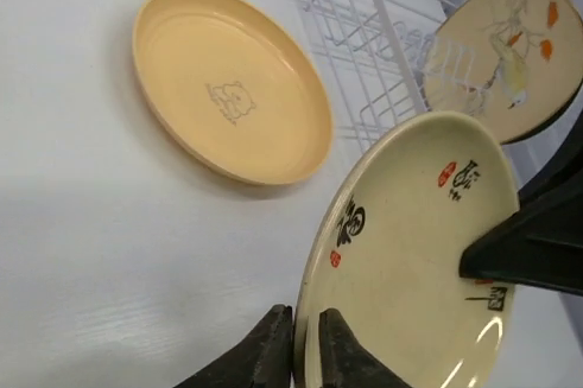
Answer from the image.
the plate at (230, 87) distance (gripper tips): 338 mm
